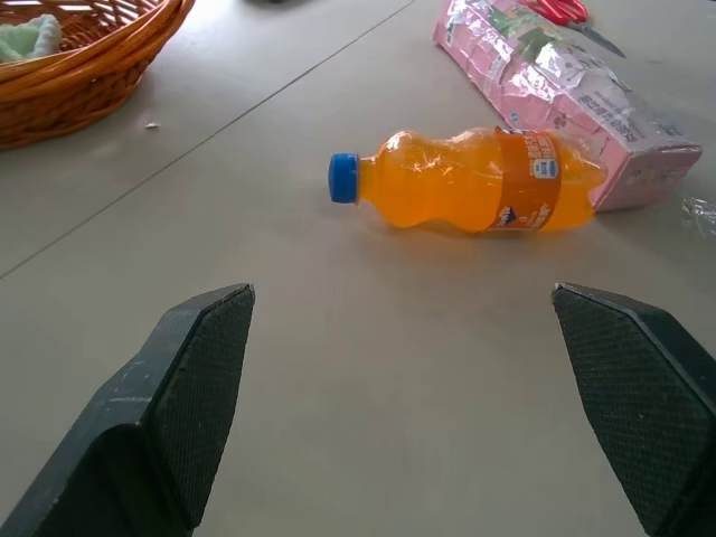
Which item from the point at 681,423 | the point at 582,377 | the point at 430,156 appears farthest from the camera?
the point at 430,156

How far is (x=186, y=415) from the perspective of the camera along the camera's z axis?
6.6 cm

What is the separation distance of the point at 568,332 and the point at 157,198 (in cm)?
22.5

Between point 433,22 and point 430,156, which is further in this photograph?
point 433,22

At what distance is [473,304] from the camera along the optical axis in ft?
0.719

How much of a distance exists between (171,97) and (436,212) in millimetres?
208

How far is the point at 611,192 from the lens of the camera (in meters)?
0.259

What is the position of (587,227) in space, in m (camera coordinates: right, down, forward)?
(0.138, -0.026, 0.264)

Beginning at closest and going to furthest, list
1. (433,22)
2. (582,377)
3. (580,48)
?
1. (582,377)
2. (580,48)
3. (433,22)

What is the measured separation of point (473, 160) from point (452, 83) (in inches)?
6.34

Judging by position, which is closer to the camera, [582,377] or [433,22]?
[582,377]

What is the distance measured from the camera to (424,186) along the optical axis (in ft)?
0.755

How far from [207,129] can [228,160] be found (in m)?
0.036

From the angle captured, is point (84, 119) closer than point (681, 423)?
No

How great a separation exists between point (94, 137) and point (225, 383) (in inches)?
10.29

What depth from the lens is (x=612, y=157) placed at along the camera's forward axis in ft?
0.827

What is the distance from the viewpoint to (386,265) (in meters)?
0.231

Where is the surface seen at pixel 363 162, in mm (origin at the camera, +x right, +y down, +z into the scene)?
(3, -57, 235)

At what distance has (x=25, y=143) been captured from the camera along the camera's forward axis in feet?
0.852

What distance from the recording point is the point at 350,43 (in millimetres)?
385

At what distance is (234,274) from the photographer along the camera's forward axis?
21.9cm

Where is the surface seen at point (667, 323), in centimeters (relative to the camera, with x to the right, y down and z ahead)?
(5.2, 0.9, 7.3)

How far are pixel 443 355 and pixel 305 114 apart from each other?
0.199m
